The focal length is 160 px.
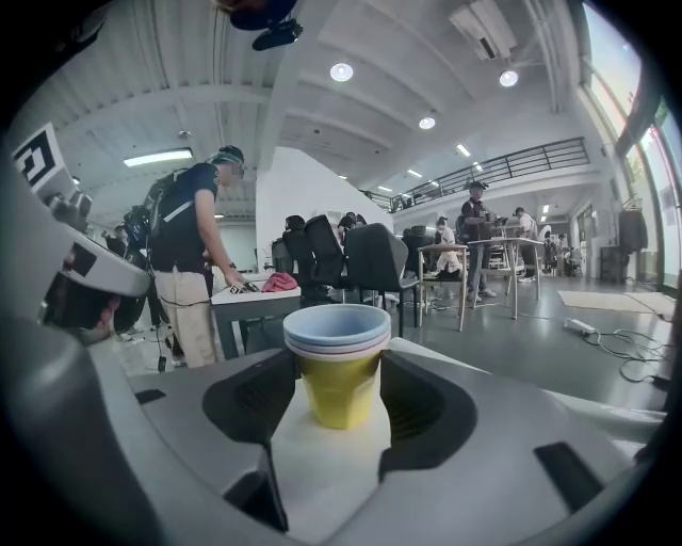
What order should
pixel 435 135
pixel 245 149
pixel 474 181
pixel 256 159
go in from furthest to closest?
pixel 435 135 → pixel 256 159 → pixel 245 149 → pixel 474 181

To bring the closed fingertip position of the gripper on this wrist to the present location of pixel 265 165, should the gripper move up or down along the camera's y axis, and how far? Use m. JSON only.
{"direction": "up", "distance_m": 1.839}

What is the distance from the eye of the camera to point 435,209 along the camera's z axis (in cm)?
495.7

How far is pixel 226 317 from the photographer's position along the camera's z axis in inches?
23.66

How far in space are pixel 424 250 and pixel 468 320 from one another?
2.689ft

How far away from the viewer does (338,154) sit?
6274 mm

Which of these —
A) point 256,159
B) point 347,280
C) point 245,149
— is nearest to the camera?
point 347,280

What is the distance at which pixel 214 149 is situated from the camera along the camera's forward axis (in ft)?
6.176

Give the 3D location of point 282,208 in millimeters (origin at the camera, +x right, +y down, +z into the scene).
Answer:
(-1191, -1271, 3091)

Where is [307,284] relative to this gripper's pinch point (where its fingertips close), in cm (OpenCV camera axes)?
(-38.3, 11.3, 174.8)

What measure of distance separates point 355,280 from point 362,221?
6.673 feet

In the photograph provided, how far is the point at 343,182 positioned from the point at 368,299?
3.400m

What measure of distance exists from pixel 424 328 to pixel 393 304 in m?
0.791

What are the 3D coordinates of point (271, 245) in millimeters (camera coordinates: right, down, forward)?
(-1235, -431, 2708)

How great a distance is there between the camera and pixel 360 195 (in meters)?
4.358

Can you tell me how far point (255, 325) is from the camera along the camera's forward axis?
141.9 centimetres

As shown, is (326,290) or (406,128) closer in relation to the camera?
(326,290)

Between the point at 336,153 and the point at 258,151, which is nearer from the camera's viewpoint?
the point at 258,151

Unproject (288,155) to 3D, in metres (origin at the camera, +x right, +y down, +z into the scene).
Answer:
(-1.260, -2.763, 3.283)

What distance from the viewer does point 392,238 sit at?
2.911 ft

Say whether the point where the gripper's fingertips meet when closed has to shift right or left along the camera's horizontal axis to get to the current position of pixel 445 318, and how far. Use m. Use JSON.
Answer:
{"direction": "right", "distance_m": 1.038}

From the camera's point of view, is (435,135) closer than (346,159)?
Yes

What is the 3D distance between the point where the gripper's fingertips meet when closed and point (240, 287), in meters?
0.806

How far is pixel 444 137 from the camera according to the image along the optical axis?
4146 millimetres

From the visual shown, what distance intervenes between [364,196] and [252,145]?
3.241 m

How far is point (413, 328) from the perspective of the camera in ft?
4.090

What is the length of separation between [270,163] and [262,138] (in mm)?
620
